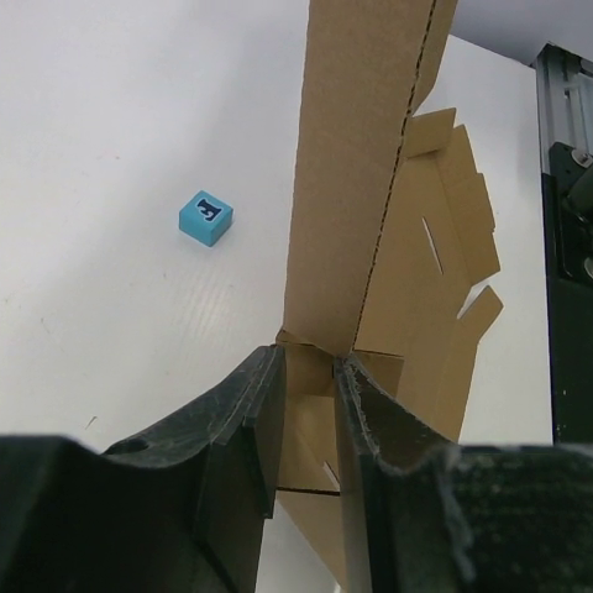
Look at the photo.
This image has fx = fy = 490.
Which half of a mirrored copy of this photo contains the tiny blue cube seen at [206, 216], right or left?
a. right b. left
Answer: a
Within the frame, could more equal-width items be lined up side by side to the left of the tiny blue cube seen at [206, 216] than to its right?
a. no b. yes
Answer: a
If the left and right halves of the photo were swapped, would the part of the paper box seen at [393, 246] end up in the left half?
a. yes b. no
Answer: a
